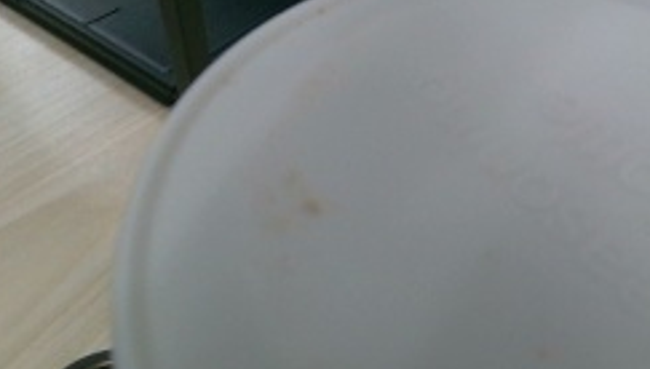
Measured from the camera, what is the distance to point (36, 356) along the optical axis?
0.589ft

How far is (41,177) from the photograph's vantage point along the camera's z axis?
8.96 inches

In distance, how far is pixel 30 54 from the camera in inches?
10.69

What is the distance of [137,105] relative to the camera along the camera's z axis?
0.832 ft

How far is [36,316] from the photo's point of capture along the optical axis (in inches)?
7.44

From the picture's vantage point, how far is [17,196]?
222 millimetres

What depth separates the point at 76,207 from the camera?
0.219 metres

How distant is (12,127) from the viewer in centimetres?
24.5

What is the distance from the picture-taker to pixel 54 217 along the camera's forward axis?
0.216 metres
